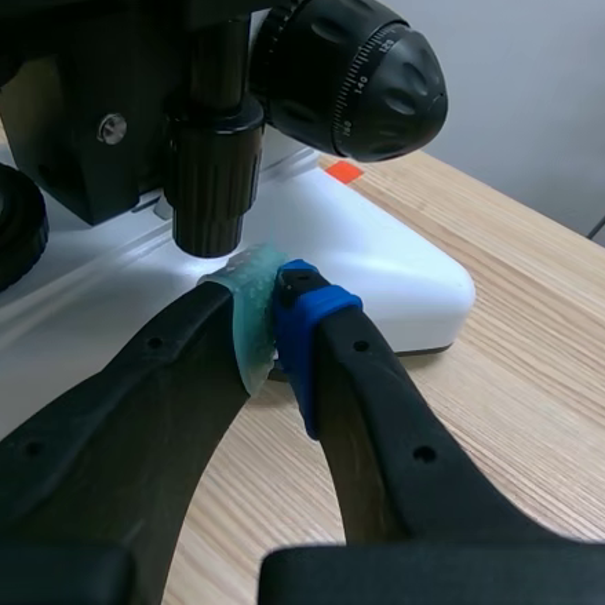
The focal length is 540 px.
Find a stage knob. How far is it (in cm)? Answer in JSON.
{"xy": [210, 178], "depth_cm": 14.7}
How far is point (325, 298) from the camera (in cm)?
10.5
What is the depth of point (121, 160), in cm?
17.9
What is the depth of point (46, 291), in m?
0.168
